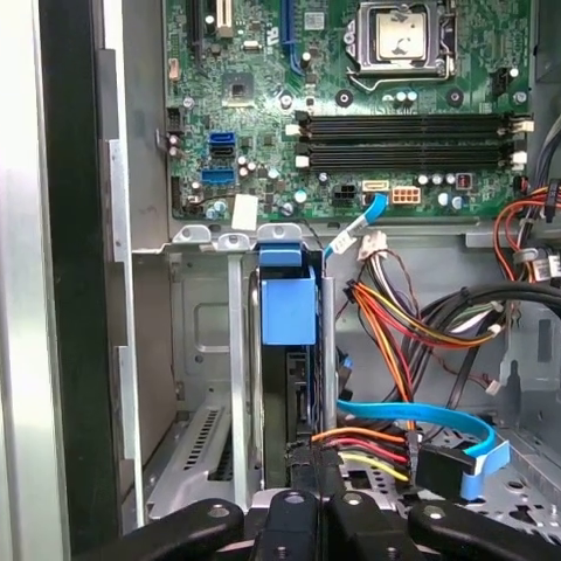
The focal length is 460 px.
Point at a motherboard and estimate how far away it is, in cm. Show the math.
Location: (311, 105)
Opposite edges: (167, 111), (527, 111)
Size in pixels = 527 - 167 = 360 px
Actual size ≈ 24.5 cm
Depth = focal length × actual size / size in pixels = 460 × 24.5 / 360 = 31.3 cm
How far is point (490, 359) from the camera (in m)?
0.34
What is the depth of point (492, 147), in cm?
30.9
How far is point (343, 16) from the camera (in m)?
0.31
